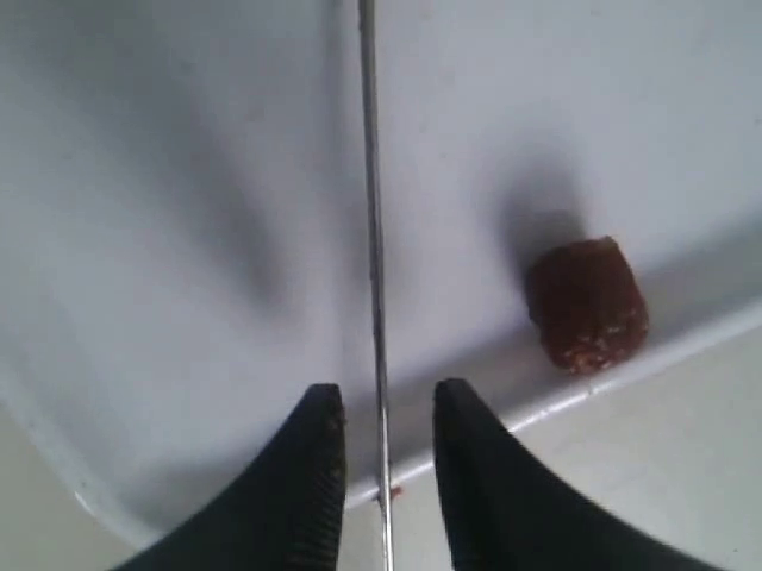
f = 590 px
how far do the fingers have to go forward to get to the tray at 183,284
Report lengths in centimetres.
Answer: 1.8cm
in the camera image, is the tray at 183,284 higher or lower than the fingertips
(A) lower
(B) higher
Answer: B
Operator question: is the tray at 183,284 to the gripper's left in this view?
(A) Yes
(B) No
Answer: A
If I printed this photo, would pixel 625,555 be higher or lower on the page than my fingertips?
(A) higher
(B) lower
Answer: B
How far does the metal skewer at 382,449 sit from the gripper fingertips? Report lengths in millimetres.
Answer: 23mm
